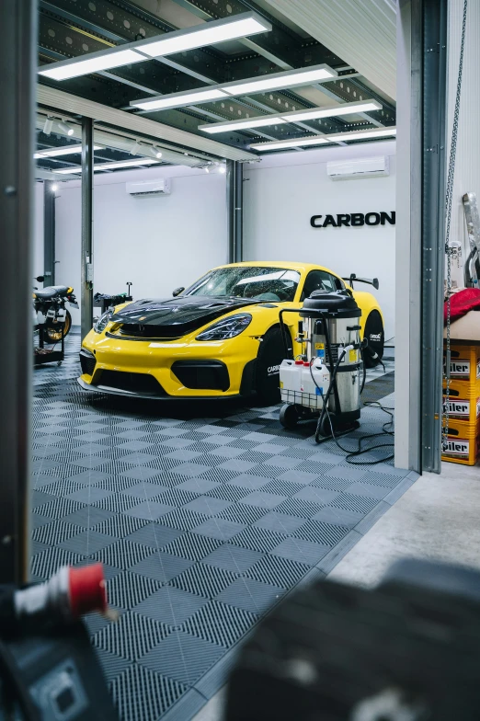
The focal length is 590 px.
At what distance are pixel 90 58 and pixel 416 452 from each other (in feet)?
17.4

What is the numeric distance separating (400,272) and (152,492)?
1.86m

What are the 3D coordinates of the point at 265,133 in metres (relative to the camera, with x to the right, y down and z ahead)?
(0.42, -3.75, 9.72)

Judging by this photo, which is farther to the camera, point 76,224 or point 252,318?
point 76,224

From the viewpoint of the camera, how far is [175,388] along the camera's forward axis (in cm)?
448

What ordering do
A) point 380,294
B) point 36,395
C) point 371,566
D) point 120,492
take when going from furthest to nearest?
1. point 380,294
2. point 36,395
3. point 120,492
4. point 371,566

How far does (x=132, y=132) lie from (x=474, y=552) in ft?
28.9

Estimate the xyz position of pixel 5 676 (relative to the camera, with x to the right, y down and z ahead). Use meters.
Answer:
(-0.22, 0.30, 0.56)

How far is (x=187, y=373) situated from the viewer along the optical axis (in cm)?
445

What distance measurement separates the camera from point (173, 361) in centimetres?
443

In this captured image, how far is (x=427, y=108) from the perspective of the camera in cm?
330

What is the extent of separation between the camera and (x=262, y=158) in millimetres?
11109

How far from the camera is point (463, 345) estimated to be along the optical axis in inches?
140

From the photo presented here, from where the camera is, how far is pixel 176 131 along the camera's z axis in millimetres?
9000

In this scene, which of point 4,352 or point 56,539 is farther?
point 56,539

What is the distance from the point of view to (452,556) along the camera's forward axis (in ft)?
7.57

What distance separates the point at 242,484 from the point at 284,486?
23 cm

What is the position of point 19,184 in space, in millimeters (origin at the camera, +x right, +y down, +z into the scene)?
(-355, -284, 948)

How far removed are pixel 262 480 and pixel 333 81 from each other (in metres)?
6.14

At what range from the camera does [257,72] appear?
7.02m

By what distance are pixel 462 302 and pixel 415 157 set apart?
0.93 metres

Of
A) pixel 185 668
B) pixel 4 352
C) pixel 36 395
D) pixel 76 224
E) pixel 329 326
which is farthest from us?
pixel 76 224
